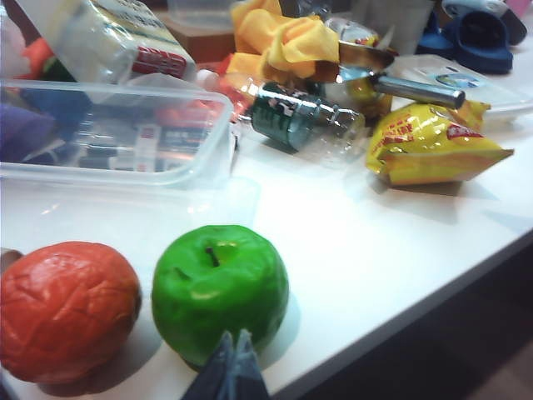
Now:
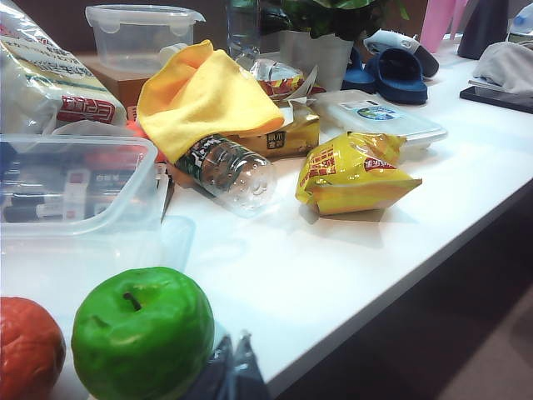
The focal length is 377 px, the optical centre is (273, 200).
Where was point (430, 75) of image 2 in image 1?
[516, 43]
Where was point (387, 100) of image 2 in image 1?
[467, 67]
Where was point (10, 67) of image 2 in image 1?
[89, 14]
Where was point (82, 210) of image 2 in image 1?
[152, 165]
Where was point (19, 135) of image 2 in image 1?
[95, 84]
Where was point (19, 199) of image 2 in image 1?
[93, 150]
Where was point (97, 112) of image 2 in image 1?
[169, 66]
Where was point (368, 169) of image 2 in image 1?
[451, 137]
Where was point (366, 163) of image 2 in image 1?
[449, 131]
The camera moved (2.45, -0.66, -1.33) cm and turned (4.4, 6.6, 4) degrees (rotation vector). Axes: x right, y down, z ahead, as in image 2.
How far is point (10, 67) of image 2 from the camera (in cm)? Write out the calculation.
Match in image 1: (89, 14)
Lens distortion: small
Without the rotation = (89, 14) rotated by (-4.4, -6.6, -4) degrees = (27, 53)
Parallax in x = 27 − 10 = 17 px
Pixels from centre = 27 − 273 = -246 px
Depth = (focal length × move right − pixels from centre × move ahead) / parallax = (377 × 2.45 − (-246) × (-1.33)) / 17 = (923.65 − 327.18) / 17 = 596.47 / 17 = 35.1 cm
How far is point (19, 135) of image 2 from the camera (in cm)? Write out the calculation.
Match in image 1: (95, 84)
Lens distortion: small
Without the rotation = (95, 84) rotated by (-4.4, -6.6, -4) degrees = (36, 123)
Parallax in x = 36 − 19 = 17 px
Pixels from centre = 36 − 273 = -237 px
Depth = (focal length × move right − pixels from centre × move ahead) / parallax = (377 × 2.45 − (-237) × (-1.33)) / 17 = (923.65 − 315.21) / 17 = 608.44 / 17 = 35.8 cm
